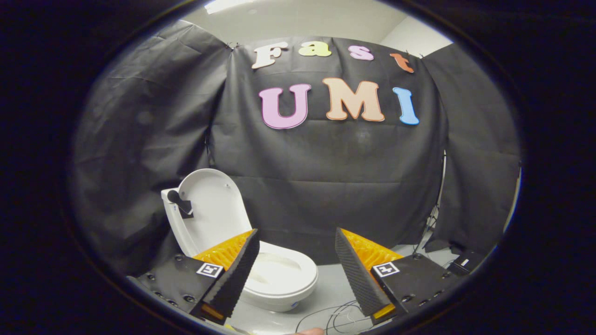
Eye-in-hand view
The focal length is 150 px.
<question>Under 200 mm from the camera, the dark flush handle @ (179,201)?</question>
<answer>No</answer>
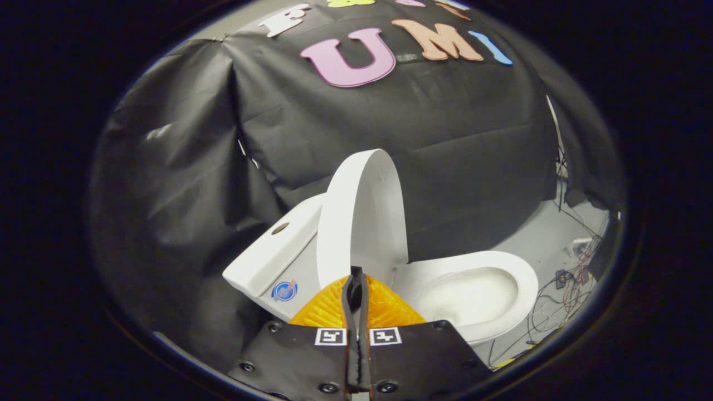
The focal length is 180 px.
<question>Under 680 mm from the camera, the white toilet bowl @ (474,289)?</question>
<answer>Yes</answer>
